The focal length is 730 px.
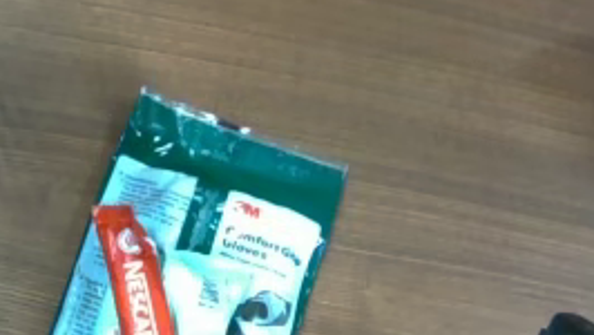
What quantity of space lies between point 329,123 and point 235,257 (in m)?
0.118

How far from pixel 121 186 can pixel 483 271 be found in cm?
23.1

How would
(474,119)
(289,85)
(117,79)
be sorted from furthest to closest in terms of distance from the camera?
(474,119)
(289,85)
(117,79)

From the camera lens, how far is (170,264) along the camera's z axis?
39.2cm

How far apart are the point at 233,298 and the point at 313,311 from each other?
6.1 cm

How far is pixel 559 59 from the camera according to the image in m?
0.558

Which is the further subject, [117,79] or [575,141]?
[575,141]

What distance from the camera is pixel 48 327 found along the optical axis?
1.305 ft

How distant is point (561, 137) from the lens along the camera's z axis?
537mm

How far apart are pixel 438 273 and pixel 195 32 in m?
0.218

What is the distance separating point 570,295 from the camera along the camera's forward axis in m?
0.499

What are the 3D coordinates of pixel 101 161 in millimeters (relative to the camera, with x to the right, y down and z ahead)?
(-120, -3, 437)

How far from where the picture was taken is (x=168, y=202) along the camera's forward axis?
427 millimetres

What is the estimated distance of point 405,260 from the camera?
47.4cm

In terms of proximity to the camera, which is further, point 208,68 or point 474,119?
point 474,119

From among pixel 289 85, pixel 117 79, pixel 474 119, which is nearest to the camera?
pixel 117 79

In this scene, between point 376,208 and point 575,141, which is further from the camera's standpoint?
point 575,141

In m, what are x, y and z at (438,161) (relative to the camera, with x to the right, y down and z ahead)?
(0.090, -0.005, 0.503)

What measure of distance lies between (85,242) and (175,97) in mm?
114

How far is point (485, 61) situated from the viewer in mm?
540

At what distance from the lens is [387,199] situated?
48.4 centimetres

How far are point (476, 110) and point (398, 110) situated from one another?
0.056 meters

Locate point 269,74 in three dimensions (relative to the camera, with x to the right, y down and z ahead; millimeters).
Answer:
(-20, -62, 488)
